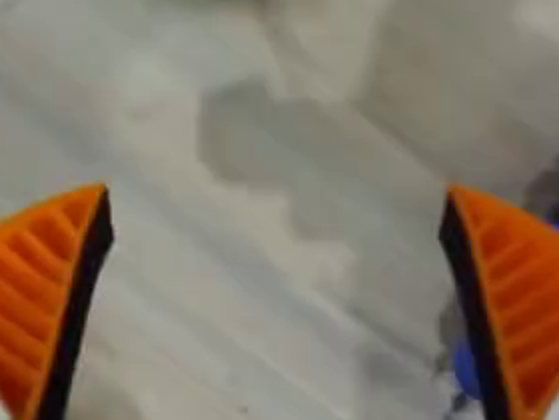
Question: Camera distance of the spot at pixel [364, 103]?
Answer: 36.9 cm

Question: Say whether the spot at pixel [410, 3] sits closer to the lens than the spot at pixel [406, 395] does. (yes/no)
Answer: yes

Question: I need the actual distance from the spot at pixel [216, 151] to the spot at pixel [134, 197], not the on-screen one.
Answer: 5.4 cm

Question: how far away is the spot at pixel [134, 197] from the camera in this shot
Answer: 39.8 cm

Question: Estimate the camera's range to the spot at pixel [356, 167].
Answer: 38.2 cm

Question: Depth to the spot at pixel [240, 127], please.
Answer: 37.9 cm

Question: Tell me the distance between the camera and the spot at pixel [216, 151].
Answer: 38.5 cm

